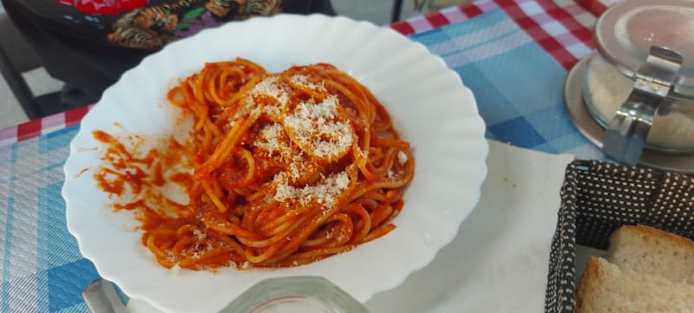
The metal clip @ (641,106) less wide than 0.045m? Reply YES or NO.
YES
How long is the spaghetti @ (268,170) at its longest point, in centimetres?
It measures roughly 17.2cm.
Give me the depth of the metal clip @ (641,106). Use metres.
Maybe 0.414m.
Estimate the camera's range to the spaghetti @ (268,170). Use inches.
Its depth is about 16.7in.
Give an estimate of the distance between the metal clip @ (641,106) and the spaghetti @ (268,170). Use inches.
Around 8.3in, point to point.
